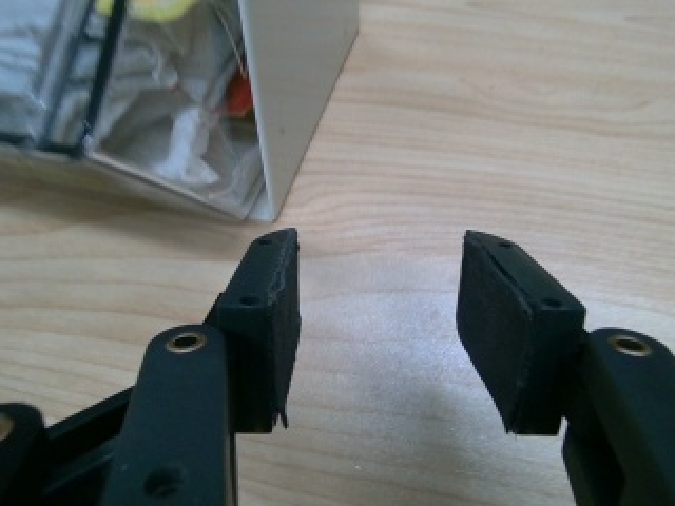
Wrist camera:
Depth to the surface at 7,178, please. Measure in cm. No need to be exact.
19

I want to know how far the surface at 245,87 is from the surface at 64,72. Measure in cm. No need to be exact.
5

Roughly how far is the surface at 287,51 from the surface at 587,43 in the actual scene, in cm? No need to be exact.
15

What's the camera's distance to the surface at 150,163, in cm? No need to be exact.
12

